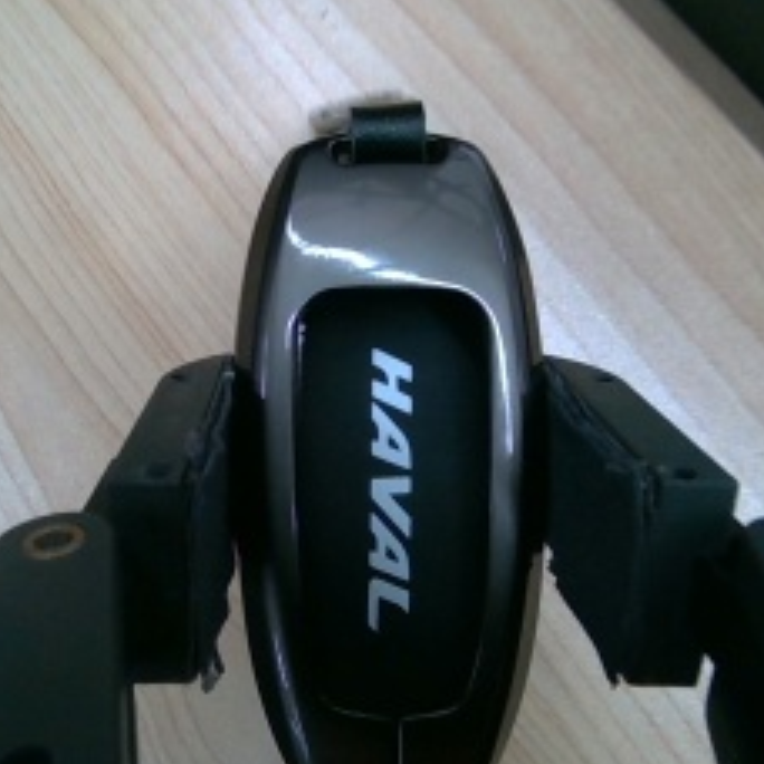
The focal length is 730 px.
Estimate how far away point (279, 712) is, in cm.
8.0
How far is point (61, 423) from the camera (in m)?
0.165
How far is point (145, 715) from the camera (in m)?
0.155
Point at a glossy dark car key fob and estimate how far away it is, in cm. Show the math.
Location: (387, 340)
Edges: (249, 437), (524, 437)
Size in the image = 524 - 249 = 275 px
Actual size ≈ 3.1 cm
Depth = focal length × actual size / size in the image = 730 × 3.1 / 275 = 8.2 cm
